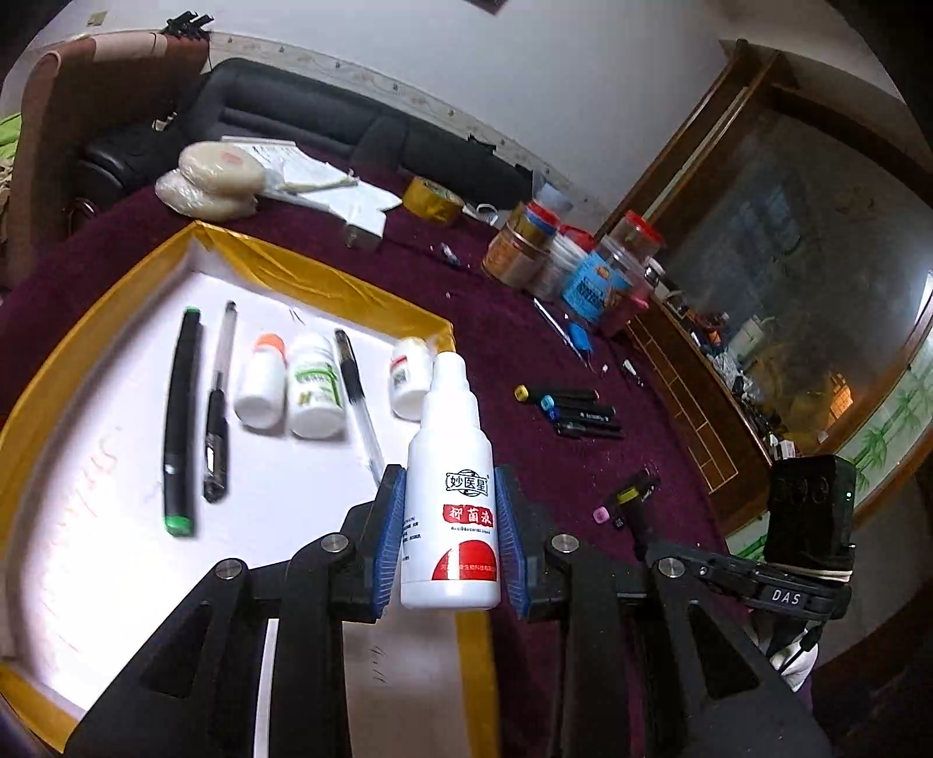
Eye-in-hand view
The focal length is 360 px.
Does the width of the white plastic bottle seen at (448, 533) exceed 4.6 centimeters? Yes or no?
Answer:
No.
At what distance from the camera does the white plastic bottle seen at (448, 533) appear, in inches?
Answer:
3.8 inches.
